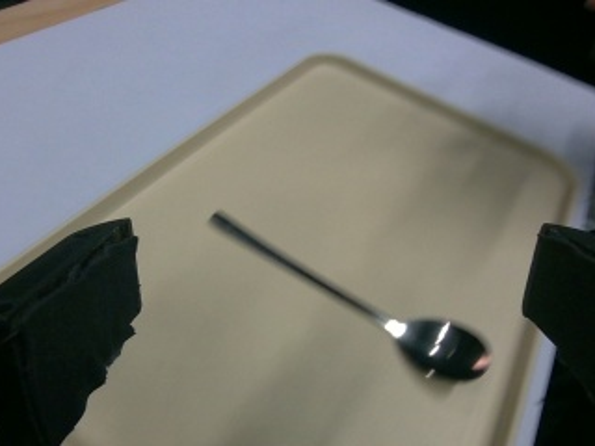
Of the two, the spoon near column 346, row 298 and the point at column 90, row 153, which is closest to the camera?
spoon near column 346, row 298
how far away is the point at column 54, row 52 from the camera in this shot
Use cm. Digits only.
36.5
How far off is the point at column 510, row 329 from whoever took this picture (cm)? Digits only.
25.0
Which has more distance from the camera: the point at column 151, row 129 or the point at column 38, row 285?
point at column 151, row 129
